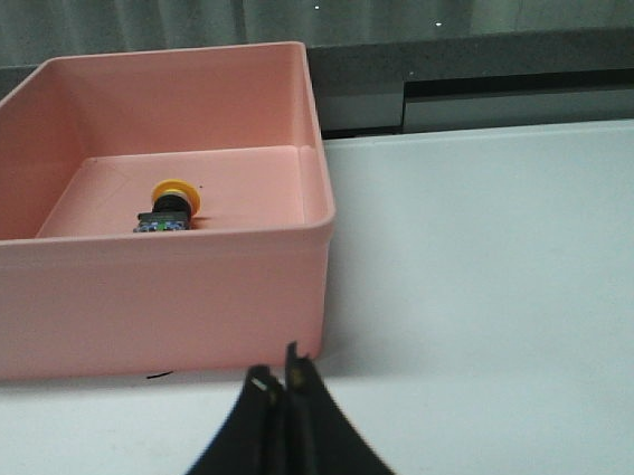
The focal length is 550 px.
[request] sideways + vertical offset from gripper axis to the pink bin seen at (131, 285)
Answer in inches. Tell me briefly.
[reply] Shift 2.9 in to the left and 1.5 in down.
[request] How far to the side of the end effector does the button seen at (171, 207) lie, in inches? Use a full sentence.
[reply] Measured left/right from the fingertips, the button seen at (171, 207) sits 3.2 in to the left.
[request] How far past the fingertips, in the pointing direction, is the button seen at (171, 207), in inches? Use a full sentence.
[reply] The forward distance from the fingertips along the tool axis to the button seen at (171, 207) is 11.8 in.
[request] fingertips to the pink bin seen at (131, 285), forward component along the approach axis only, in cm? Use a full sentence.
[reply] The forward distance from the fingertips along the tool axis to the pink bin seen at (131, 285) is 15.2 cm.
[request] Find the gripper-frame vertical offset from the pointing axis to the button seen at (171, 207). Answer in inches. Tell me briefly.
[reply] Move 1.6 in down.
